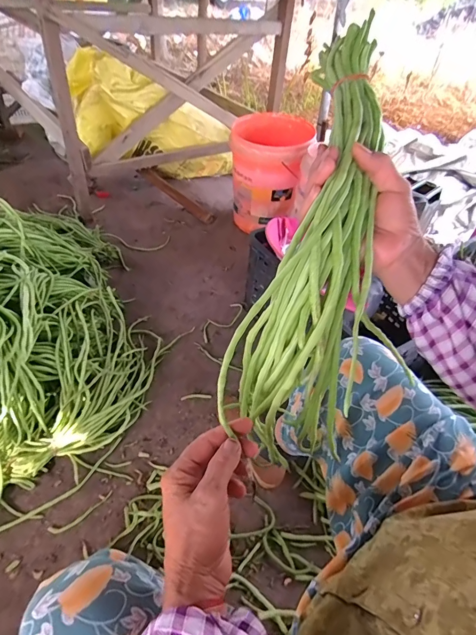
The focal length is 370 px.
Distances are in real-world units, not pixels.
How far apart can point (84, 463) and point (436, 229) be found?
8.438ft

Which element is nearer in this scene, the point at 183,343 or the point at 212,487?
the point at 212,487

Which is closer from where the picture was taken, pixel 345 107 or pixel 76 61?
pixel 345 107

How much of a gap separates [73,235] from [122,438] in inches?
30.34

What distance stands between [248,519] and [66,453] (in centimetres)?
39.5

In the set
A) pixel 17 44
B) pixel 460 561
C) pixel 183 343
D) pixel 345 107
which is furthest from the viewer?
pixel 17 44

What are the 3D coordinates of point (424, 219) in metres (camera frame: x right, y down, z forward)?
(0.678, -0.356, 1.333)

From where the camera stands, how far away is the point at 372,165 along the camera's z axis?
306 millimetres

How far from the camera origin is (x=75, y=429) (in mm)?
757

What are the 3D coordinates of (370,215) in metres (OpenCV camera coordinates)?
(0.117, -0.090, 0.322)

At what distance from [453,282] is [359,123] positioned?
0.161 meters

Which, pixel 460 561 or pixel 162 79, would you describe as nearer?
pixel 460 561

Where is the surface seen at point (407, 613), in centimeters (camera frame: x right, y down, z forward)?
(11.3, 19.8, 24.4)

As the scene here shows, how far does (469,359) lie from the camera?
1.019 feet

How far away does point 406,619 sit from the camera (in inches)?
9.50

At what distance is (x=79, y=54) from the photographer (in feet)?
4.409

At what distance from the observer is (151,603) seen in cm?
28.4

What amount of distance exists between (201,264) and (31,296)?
1.969ft

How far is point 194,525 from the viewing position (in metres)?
0.265

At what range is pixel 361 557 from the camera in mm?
329

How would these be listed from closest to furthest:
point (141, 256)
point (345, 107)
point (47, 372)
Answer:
point (345, 107) → point (47, 372) → point (141, 256)

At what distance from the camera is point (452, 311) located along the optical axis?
309 millimetres

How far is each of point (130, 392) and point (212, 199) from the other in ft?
3.393
